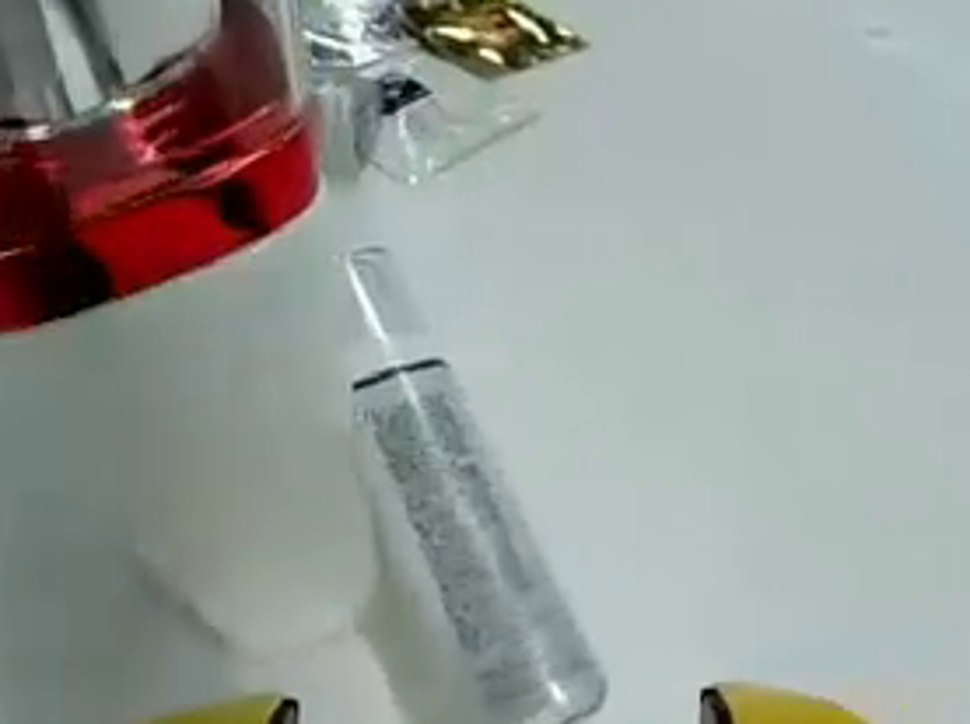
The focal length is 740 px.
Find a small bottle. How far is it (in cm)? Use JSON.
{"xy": [527, 680], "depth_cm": 12.9}
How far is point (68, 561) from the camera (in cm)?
15.8
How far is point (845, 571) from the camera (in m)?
0.171
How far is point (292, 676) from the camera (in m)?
0.149
